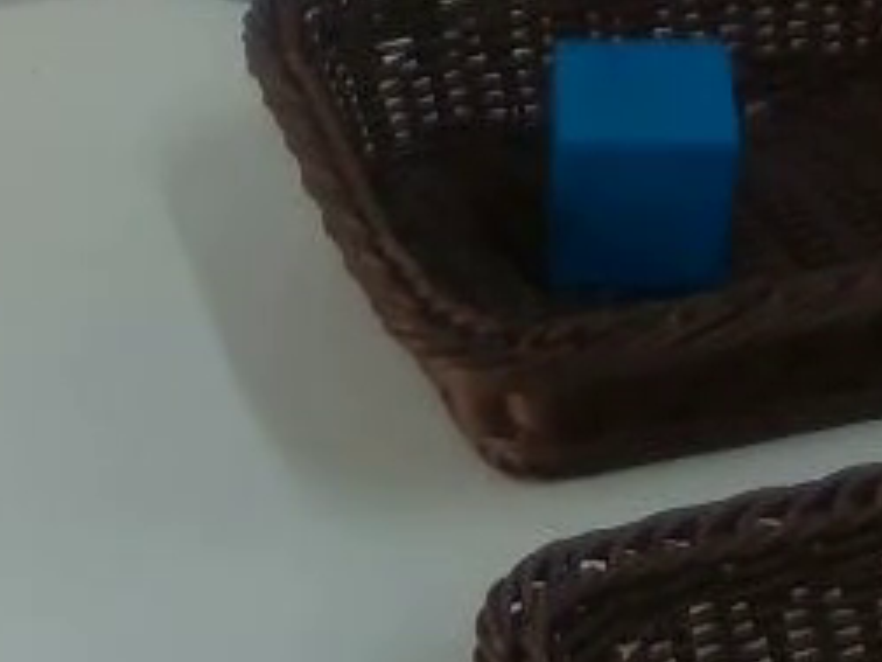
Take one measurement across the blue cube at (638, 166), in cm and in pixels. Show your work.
Physical size ≈ 5.0 cm
Edges: (551, 166), (736, 166)
Size in pixels = 736 - 551 = 185 px
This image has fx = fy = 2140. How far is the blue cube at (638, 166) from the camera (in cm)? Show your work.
Distance = focal length * physical size / size in pixels = 2140 * 5.0 / 185 = 57.8 cm
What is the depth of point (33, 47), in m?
0.74
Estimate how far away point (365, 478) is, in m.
0.59
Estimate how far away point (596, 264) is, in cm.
61.1
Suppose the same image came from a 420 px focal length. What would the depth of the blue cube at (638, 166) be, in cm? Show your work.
Distance = focal length * physical size / size in pixels = 420 * 5.0 / 185 = 11.4 cm
